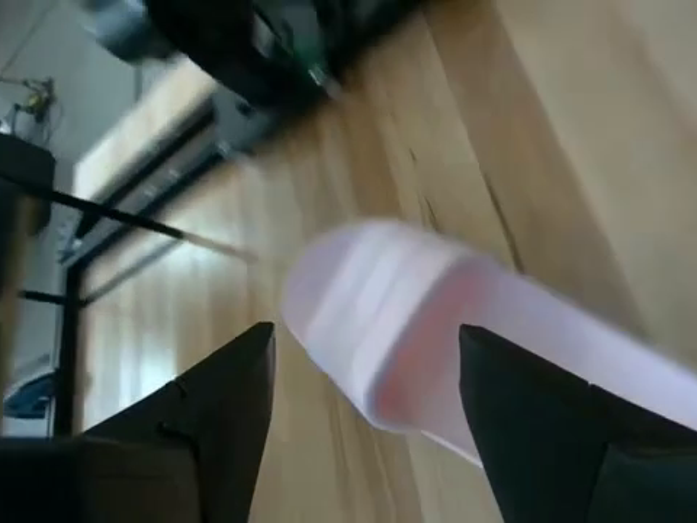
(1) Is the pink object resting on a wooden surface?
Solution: Yes, it is.
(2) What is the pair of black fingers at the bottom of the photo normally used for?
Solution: They are used for gripping and picking up objects.
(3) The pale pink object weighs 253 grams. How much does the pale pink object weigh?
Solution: The pale pink object weighs 253 grams.
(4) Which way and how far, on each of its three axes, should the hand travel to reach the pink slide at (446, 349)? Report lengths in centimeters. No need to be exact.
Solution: 5 centimeters right, then 7 centimeters down, then 12 centimeters forward
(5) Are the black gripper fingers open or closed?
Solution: The gripper fingers are open, with a gap between them.
